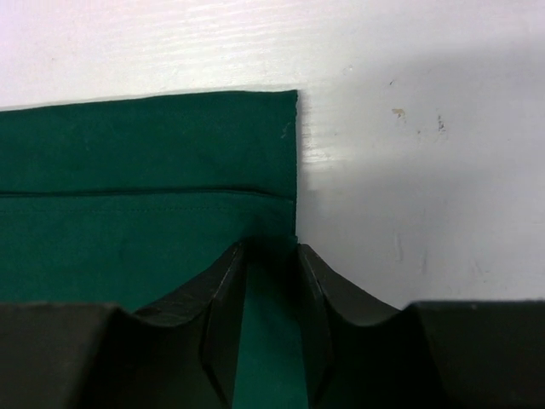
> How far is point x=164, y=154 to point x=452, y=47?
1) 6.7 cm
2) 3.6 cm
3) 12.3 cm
3
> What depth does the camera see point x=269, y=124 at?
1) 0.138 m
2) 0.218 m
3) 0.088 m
1
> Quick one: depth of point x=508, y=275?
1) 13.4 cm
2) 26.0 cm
1
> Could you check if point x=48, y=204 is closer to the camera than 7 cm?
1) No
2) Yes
1
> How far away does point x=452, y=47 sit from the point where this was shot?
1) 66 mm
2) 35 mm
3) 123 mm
3
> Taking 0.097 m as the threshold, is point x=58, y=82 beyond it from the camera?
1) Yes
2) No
1
